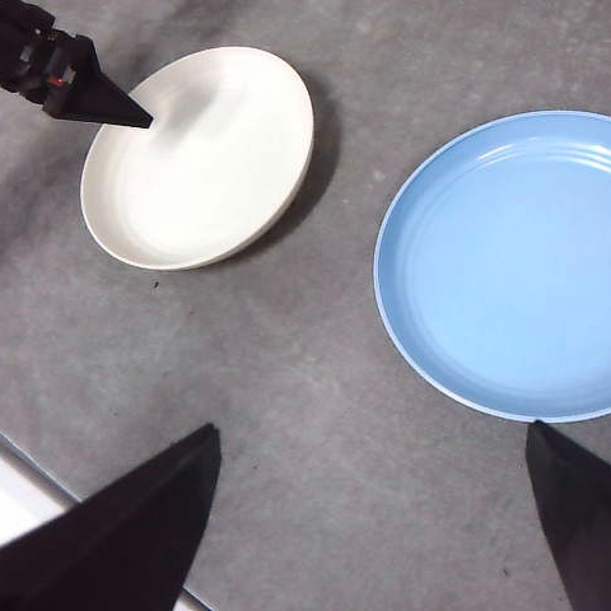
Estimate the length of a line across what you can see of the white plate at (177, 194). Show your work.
Physical span ≈ 19.8 cm
Opposite edges: (118, 257), (284, 61)
Apparent span = √((284 - 118)² + (257 - 61)²) = 257 px
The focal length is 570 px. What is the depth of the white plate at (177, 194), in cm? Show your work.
Distance from the camera = focal length · physical span / apparent span = 570 · 19.8 / 257 = 43.9 cm
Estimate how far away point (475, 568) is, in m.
0.310
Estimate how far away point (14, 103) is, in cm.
57.0
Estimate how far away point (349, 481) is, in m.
0.346
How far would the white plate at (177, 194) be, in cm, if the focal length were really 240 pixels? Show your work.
Distance from the camera = focal length · physical span / apparent span = 240 · 19.8 / 257 = 18.5 cm
